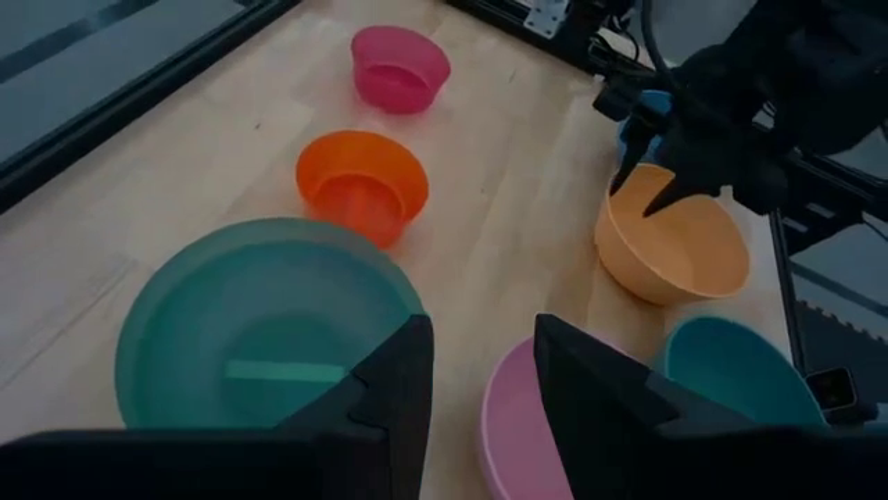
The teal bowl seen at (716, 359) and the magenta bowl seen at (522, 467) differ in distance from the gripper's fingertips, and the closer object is the magenta bowl.
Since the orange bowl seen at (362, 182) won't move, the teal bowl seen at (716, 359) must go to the left in the image to meet it.
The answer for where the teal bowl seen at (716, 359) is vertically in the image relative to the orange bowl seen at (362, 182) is down.
